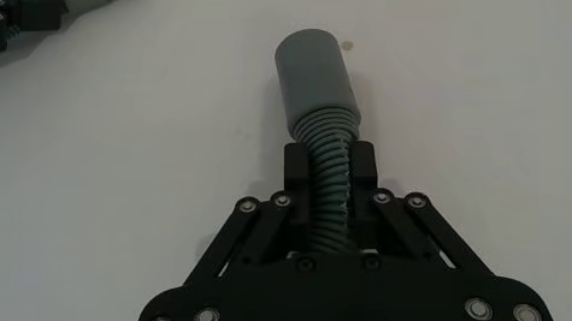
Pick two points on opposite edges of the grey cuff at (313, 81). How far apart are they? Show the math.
Physical size ≈ 2.6 cm
Opposite edges: (281, 90), (347, 72)
Apparent size = √((347 − 281)² + (90 − 72)²) = 68 px
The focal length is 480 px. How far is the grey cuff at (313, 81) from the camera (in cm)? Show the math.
Depth = focal length × physical size ÷ apparent size = 480 × 2.6 ÷ 68 = 18.4 cm
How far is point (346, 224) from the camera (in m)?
0.153
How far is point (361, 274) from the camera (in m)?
0.110
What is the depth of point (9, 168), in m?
0.182
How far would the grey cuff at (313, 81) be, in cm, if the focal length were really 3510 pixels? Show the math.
Depth = focal length × physical size ÷ apparent size = 3510 × 2.6 ÷ 68 = 134.2 cm
